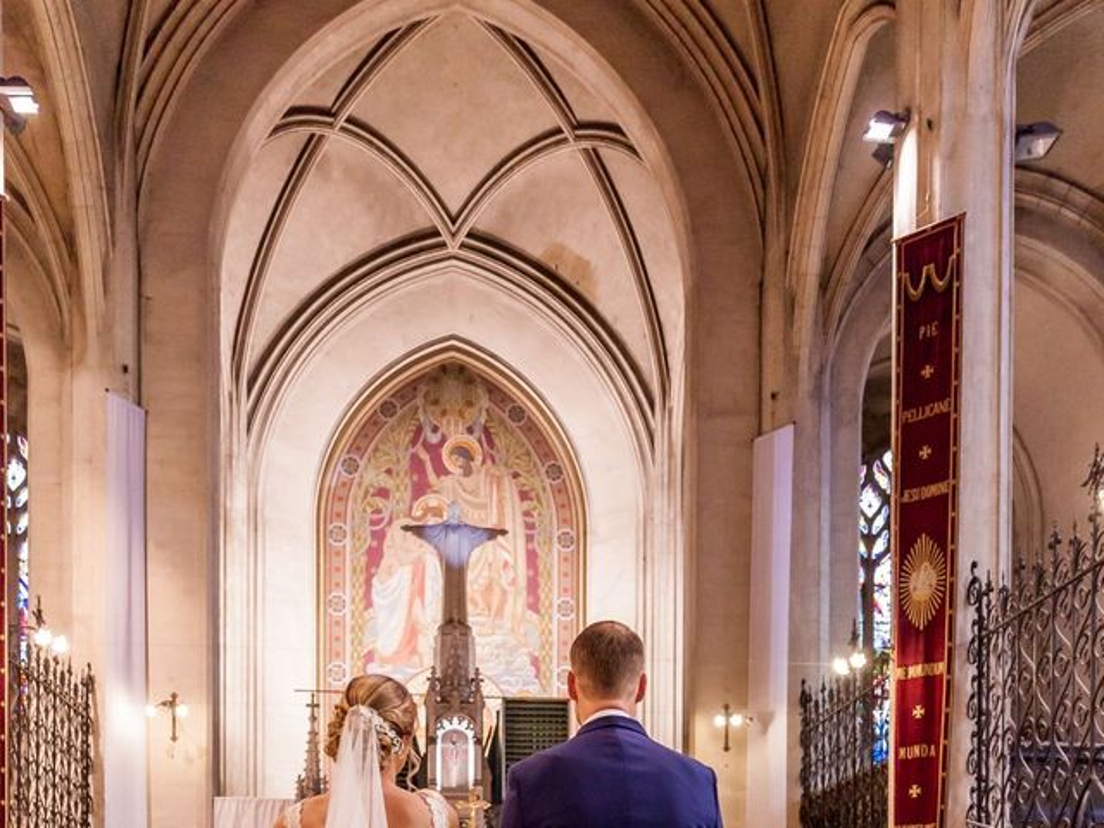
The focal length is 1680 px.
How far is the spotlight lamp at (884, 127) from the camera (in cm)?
1063.3
